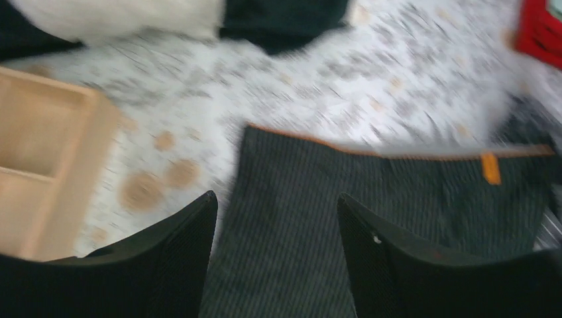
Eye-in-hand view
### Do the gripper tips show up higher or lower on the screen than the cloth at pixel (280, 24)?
lower

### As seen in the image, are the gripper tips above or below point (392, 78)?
below

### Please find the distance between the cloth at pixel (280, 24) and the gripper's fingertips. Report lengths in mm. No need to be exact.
194 mm

